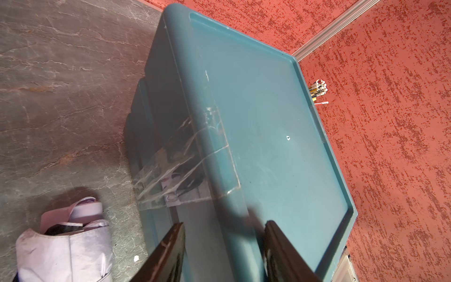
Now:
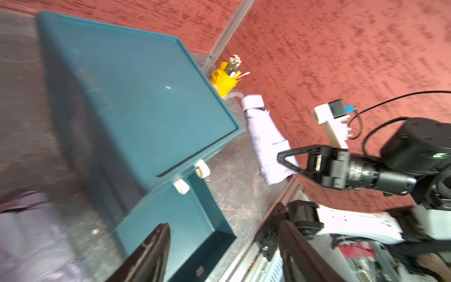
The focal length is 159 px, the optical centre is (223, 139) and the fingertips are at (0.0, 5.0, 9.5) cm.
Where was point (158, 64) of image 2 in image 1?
[280, 99]
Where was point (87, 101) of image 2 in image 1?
[211, 163]
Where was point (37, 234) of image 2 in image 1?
[84, 267]
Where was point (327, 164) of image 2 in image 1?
out of view
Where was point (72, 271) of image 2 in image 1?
out of view
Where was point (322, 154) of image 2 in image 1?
out of view
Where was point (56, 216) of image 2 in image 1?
[107, 241]
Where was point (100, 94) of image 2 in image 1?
[229, 155]
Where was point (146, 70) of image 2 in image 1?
[270, 108]
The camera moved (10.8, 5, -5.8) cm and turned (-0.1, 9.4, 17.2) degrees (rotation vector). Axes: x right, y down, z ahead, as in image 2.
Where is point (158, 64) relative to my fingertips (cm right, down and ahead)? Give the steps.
In image 1: (280, 99)
Lens distortion: small
Without the rotation = (280, 99) rotated by (0.1, -9.4, -17.2) degrees = (239, 89)
Parallax in x = 239 - 158 = 81 px
Pixels from centre = 239 - 223 = 16 px
Depth = (focal length * move right - pixels from centre * move ahead) / parallax = (159 * 10.8 - 16 * (-5.8)) / 81 = (1717.2 - (-92.8)) / 81 = 1810 / 81 = 22.3 cm
Right of the camera: about -9.2 cm
Down from the camera: about -9.9 cm
From the fingertips = (right, down, depth) - fingertips = (-9.2, -9.9, 22.3) - (0.0, 5.0, 9.5) = (-9.2, -14.9, 12.8) cm
Between the fingers? no
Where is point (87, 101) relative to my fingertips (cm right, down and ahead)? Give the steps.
In image 1: (211, 163)
Lens distortion: small
Without the rotation = (211, 163) rotated by (0.1, -9.4, -17.2) degrees = (192, 170)
Parallax in x = 192 - 87 = 105 px
Pixels from centre = 192 - 223 = -31 px
Depth = (focal length * move right - pixels from centre * move ahead) / parallax = (159 * 10.8 - (-31) * (-5.8)) / 105 = (1717.2 - 179.8) / 105 = 1537.4 / 105 = 14.6 cm
Right of the camera: about -12.6 cm
Down from the camera: about -3.4 cm
From the fingertips = (right, down, depth) - fingertips = (-12.6, -3.4, 14.6) - (0.0, 5.0, 9.5) = (-12.6, -8.4, 5.1) cm
Between the fingers? no
